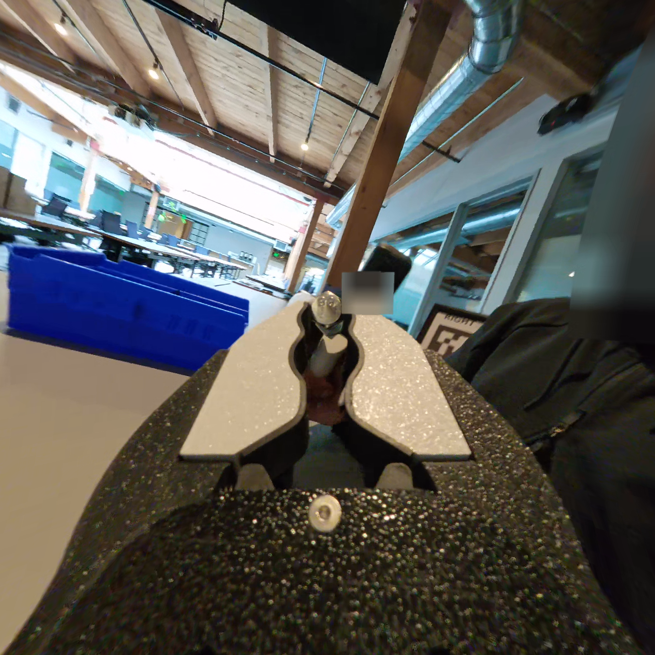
Of the silver bolt at (327, 309) and the grey table at (71, 407), the one in front from the camera's view is the silver bolt.
Of pixel (418, 414) and the blue bin at (117, 301), the one in front from the camera's view is pixel (418, 414).
Of pixel (649, 442) and pixel (259, 39), the one in front from the camera's view is pixel (649, 442).
Of pixel (164, 339) and pixel (321, 361), the one in front from the camera's view is pixel (321, 361).
Of pixel (509, 200) and pixel (13, 368), the one in front from the camera's view is pixel (13, 368).
A straight line from pixel (13, 368) to pixel (418, 414) would be thirty-nine centimetres long.
The silver bolt at (327, 309) and the blue bin at (117, 301) are thirty-six centimetres apart.
